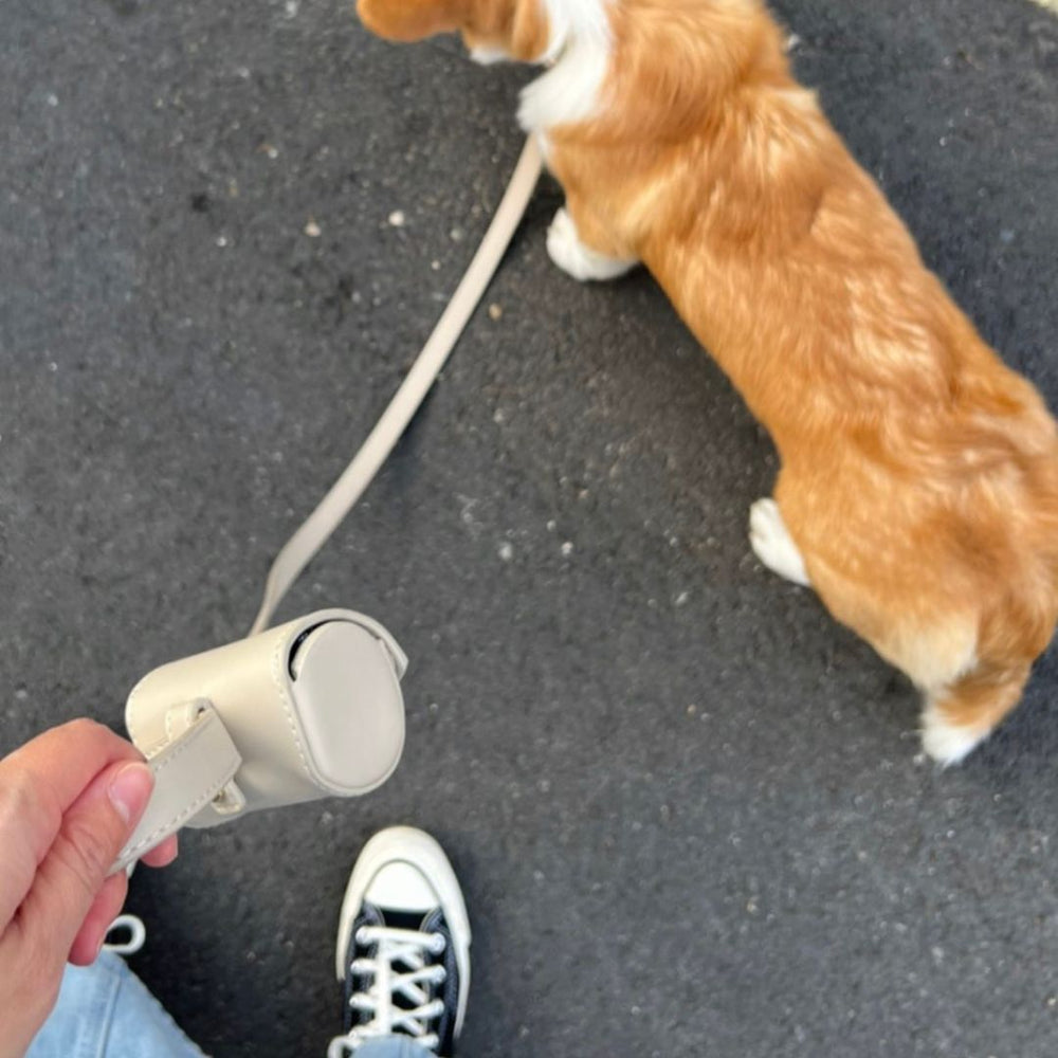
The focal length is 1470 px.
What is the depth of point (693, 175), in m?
0.933
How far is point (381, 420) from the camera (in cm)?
113.6
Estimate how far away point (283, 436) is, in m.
1.148
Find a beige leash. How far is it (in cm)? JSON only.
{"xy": [406, 390], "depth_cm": 112.9}
